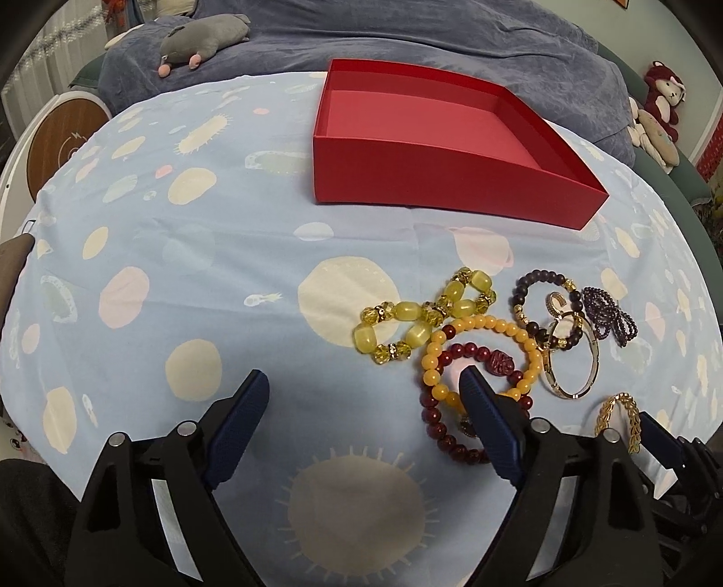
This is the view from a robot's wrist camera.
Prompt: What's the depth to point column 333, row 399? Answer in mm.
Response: About 117 mm.

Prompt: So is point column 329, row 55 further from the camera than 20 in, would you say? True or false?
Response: True.

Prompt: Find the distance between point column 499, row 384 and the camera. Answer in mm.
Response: About 126 mm.

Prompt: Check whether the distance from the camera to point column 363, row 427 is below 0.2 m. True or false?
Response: True.

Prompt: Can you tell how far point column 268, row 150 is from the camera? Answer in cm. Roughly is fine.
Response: About 20 cm.

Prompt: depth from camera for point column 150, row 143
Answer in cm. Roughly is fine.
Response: About 22 cm.

